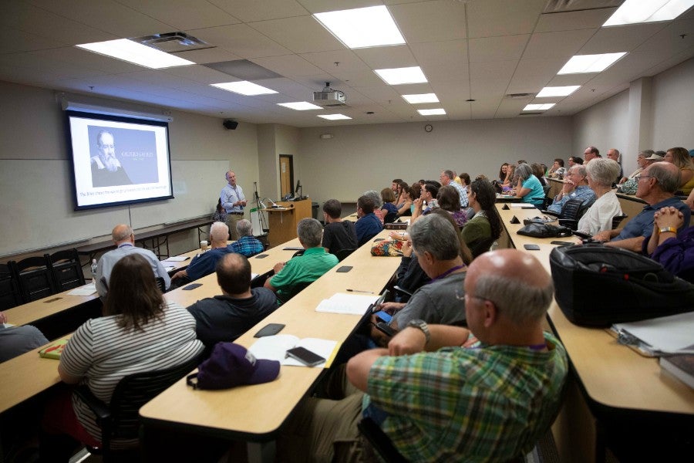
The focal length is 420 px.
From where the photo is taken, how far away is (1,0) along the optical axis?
282cm

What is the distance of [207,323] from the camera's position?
219cm

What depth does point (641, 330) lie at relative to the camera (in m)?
1.48

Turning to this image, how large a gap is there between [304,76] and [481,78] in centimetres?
252

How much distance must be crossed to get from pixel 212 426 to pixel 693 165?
18.4 feet

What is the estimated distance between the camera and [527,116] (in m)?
11.3

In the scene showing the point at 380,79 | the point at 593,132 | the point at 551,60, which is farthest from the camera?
the point at 593,132

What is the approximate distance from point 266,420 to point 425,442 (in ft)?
1.71

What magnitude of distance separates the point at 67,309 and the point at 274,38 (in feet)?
9.39

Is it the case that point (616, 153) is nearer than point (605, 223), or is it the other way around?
point (605, 223)

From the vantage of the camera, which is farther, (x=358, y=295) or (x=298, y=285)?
(x=298, y=285)

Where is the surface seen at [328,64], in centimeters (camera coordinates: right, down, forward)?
(-21, -197, 489)

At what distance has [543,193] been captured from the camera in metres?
7.20

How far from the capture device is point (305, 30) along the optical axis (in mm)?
3637

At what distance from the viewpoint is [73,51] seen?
4.02m

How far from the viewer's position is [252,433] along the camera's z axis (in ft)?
4.31

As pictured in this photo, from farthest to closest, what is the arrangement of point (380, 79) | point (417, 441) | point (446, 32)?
point (380, 79)
point (446, 32)
point (417, 441)

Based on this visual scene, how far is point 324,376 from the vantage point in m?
1.70

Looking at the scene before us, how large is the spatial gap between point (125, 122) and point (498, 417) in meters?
7.56

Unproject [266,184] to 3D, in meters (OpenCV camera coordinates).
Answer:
(-2.24, -1.30, 11.54)

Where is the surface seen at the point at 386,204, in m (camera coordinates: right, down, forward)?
(0.63, -0.44, 6.62)

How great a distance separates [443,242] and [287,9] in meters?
2.26

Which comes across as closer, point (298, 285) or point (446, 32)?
point (298, 285)
